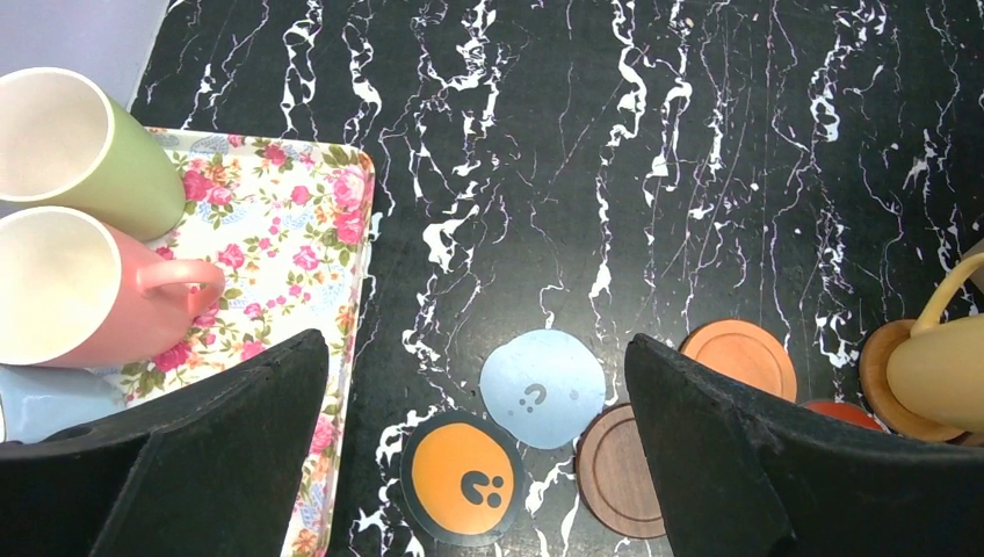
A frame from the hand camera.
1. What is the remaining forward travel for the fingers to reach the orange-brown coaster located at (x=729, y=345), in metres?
0.119 metres.
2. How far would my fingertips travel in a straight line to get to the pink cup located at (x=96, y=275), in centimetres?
29.3 centimetres.
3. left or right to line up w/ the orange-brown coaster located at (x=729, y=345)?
Right.
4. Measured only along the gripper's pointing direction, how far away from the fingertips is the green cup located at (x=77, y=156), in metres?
0.189 metres.
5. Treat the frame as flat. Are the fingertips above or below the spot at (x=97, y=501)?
Above.
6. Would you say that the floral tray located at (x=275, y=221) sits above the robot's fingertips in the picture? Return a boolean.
True.
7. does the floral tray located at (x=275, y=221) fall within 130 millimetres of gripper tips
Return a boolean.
False
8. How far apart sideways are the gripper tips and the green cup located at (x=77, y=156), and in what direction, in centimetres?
Left: 26.3 centimetres.
